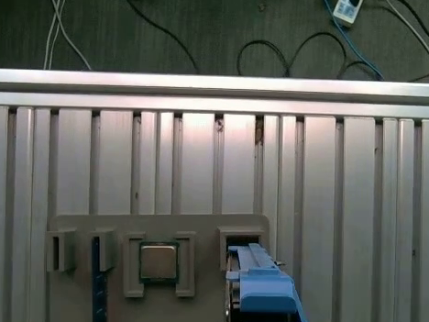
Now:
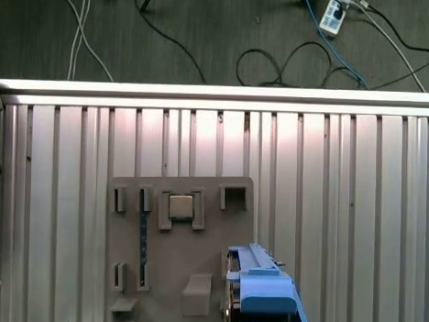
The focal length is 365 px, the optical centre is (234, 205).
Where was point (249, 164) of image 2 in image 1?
[263, 194]
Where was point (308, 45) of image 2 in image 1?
[320, 36]
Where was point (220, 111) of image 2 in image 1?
[218, 114]
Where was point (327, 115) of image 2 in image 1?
[379, 119]
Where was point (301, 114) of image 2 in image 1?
[340, 118]
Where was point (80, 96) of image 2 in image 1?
[6, 92]
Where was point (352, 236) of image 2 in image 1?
[416, 301]
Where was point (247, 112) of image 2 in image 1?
[259, 115]
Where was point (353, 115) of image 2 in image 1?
[417, 119]
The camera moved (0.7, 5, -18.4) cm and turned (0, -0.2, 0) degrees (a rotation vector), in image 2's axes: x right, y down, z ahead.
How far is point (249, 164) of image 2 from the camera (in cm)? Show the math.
Same point in image 1: (263, 194)
Lens distortion: small
With the camera's turn undone = (263, 194) rotated by (0, 0.2, 0) degrees = (264, 194)
Parallax in y = 194 - 164 = 30 px
Pixels from centre = 194 - 205 = -11 px
Depth = (focal length * move down - pixels from centre * move ahead) / parallax = (365 * 5 - (-11) * (-18.4)) / 30 = (1825 - 202.4) / 30 = 1622.6 / 30 = 54.1 cm
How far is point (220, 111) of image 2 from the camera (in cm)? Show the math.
Same point in image 1: (218, 114)
Lens distortion: small
With the camera's turn undone = (218, 114) rotated by (0, 0.2, 0) degrees = (219, 114)
Parallax in y = 114 - 111 = 3 px, too small to triangulate
Depth: about 54.3 cm
